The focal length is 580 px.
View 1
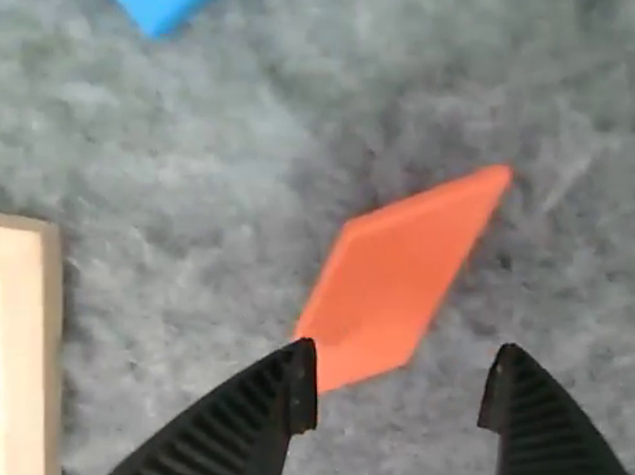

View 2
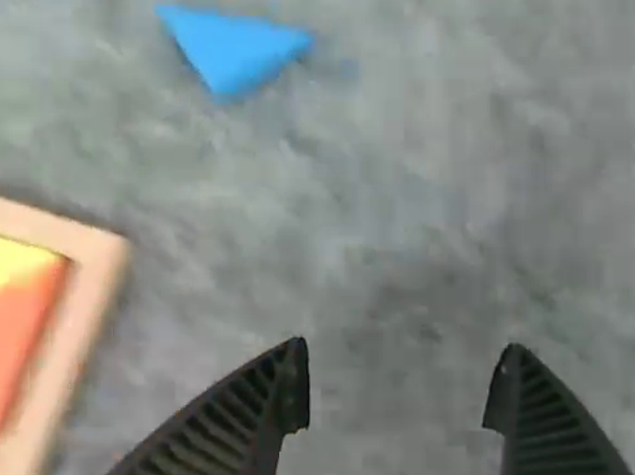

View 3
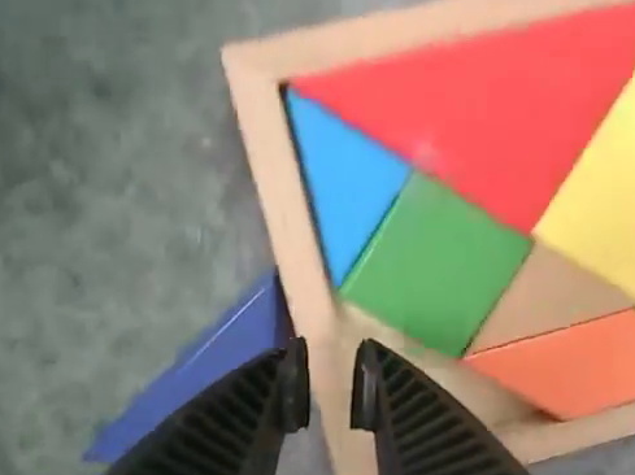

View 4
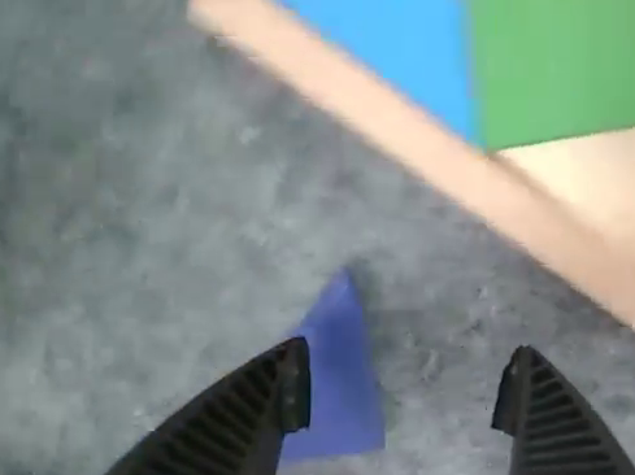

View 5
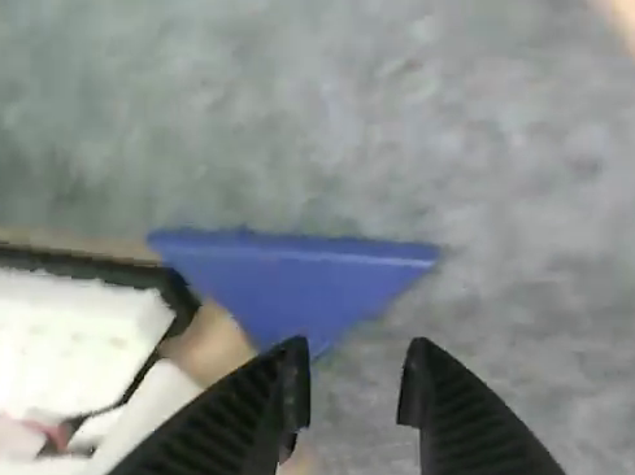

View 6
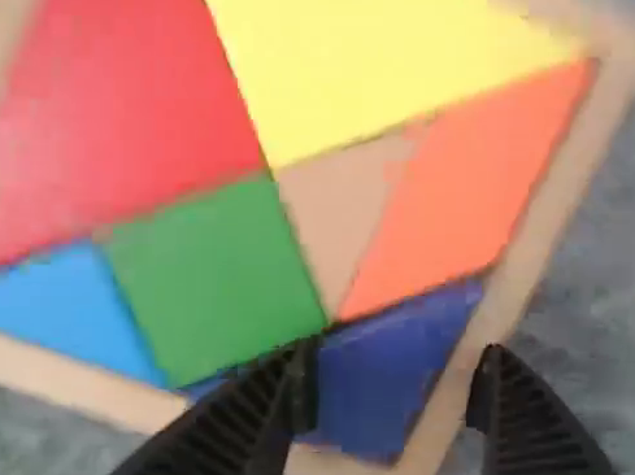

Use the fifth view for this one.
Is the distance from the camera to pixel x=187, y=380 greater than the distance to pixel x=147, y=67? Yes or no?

yes

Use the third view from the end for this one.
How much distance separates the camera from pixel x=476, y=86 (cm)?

From the lens, pixel x=476, y=86 is about 11.3 centimetres away.

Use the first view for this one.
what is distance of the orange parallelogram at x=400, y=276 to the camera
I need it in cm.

The camera sees the orange parallelogram at x=400, y=276 at a depth of 12.6 centimetres.

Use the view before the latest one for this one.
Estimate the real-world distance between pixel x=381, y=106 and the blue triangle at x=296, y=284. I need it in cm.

From pixel x=381, y=106 to the blue triangle at x=296, y=284 it is 4.8 centimetres.

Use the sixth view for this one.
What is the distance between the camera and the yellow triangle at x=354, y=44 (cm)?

The range from the camera to the yellow triangle at x=354, y=44 is 12.1 centimetres.

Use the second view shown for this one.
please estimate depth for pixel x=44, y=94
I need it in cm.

Pixel x=44, y=94 appears at a camera distance of 17.8 centimetres.

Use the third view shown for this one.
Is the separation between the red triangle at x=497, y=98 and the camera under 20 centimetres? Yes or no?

yes

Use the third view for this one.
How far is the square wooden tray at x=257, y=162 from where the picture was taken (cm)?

The square wooden tray at x=257, y=162 appears at a camera distance of 13.7 centimetres.

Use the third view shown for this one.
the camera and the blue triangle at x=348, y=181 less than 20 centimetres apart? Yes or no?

yes

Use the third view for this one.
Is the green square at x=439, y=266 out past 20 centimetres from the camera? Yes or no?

no

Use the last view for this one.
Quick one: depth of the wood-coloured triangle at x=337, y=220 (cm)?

Relative to the camera, the wood-coloured triangle at x=337, y=220 sits at a depth of 12.4 centimetres.

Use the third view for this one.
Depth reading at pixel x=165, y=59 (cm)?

The camera sees pixel x=165, y=59 at a depth of 13.9 centimetres.

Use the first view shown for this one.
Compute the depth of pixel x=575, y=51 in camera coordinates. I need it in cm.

Looking through the camera, pixel x=575, y=51 is about 11.8 centimetres away.

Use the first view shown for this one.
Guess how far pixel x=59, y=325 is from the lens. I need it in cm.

The camera is separated from pixel x=59, y=325 by 14.1 centimetres.

